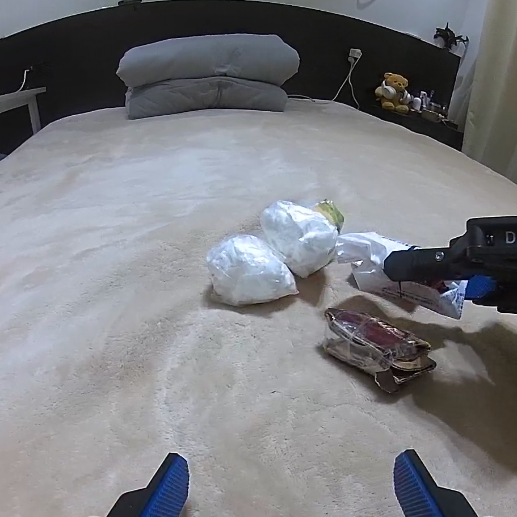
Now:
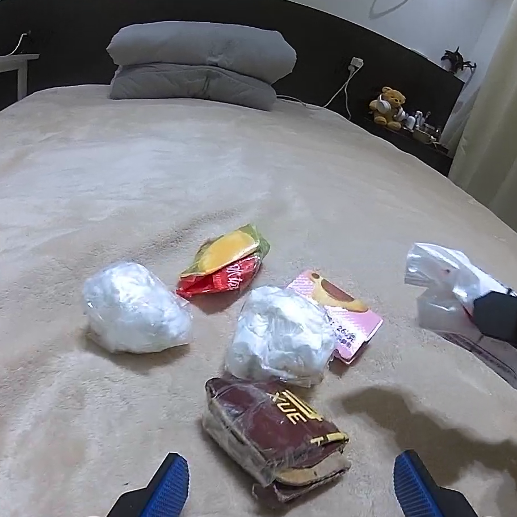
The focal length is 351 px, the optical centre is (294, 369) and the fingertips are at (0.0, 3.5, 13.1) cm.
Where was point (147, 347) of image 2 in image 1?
[269, 295]
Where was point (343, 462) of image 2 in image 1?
[431, 360]
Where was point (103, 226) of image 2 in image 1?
[191, 218]
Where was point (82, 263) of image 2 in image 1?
[189, 245]
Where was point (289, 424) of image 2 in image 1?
[391, 332]
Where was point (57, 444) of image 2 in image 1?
[206, 373]
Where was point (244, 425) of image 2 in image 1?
[361, 334]
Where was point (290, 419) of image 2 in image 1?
[390, 330]
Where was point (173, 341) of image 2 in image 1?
[287, 290]
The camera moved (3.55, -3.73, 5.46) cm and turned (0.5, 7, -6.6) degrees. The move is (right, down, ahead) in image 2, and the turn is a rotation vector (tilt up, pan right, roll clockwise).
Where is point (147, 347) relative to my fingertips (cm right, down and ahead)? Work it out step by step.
Same point in image 1: (269, 295)
Lens distortion: too large to triangulate
Estimated depth ~ 16.5 cm
Right of the camera ~ -7.3 cm
Down from the camera ~ -1.1 cm
From the fingertips = (right, down, depth) - fingertips = (-7.3, -1.1, 16.5) - (0.0, 3.5, 13.1) = (-7.3, -4.6, 3.4) cm
Between the fingers? no
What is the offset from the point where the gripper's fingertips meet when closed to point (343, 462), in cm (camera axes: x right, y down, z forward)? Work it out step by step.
Same point in image 1: (431, 360)
Lens distortion: small
Without the rotation = (431, 360) rotated by (-0.5, -7, 6.6) degrees = (384, 376)
Disparity in y = 376 - 462 = -86 px
Pixels from centre = 376 - 369 = 7 px
Depth = (focal length * move down - pixels from centre * move ahead) / disparity = (351 * (-3.73) - 7 * 5.46) / (-86) = (-1309.23 - 38.22) / (-86) = -1347.45 / (-86) = 15.7 cm
Right of the camera ~ 2.3 cm
Down from the camera ~ 4.3 cm
From the fingertips = (right, down, depth) - fingertips = (2.3, 4.3, 15.7) - (0.0, 3.5, 13.1) = (2.3, 0.8, 2.6) cm
Between the fingers? no
